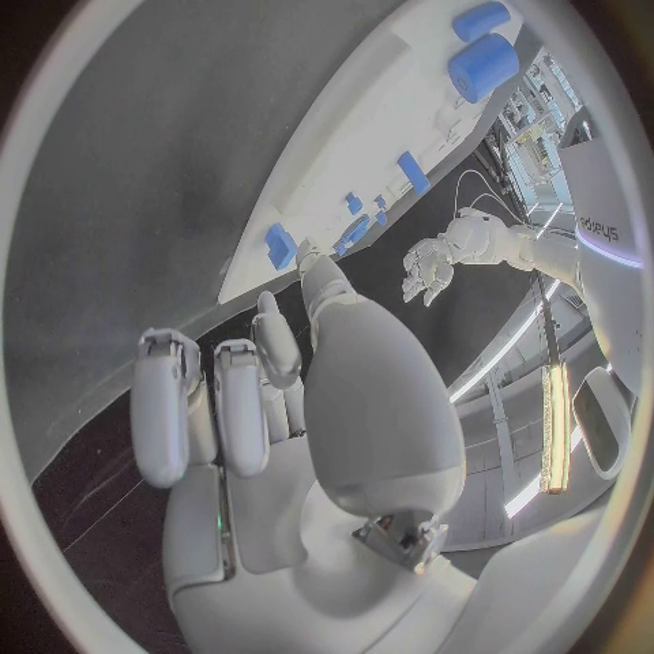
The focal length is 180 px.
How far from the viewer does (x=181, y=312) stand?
0.443 feet

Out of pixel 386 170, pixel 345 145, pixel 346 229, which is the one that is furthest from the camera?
pixel 346 229

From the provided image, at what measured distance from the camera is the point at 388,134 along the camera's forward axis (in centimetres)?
9.5

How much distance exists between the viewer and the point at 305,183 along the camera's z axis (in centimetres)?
9.4

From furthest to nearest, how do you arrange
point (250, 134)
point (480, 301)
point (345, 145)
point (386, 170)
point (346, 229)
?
point (480, 301) → point (346, 229) → point (386, 170) → point (345, 145) → point (250, 134)

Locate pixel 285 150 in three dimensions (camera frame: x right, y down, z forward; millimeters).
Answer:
(-20, -80, 84)

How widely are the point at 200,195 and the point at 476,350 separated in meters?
1.610

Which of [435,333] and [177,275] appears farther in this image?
[435,333]

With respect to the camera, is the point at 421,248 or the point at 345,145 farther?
the point at 421,248

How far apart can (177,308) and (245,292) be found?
8.8cm

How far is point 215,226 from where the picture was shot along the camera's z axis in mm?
96

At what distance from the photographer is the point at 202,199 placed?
0.073m

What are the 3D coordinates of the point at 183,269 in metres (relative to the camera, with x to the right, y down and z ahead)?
(-0.092, -0.031, 0.100)

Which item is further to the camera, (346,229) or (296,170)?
(346,229)

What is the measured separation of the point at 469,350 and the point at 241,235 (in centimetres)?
153.3

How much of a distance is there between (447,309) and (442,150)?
1.083 m

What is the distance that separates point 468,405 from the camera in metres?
2.301

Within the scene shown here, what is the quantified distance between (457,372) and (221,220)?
1576mm

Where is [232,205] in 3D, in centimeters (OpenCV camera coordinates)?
(-5.2, -5.8, 9.2)

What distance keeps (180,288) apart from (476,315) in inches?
59.52

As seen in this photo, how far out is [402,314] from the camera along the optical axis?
1126 millimetres

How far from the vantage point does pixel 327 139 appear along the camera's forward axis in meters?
0.074

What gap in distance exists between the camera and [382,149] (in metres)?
0.110
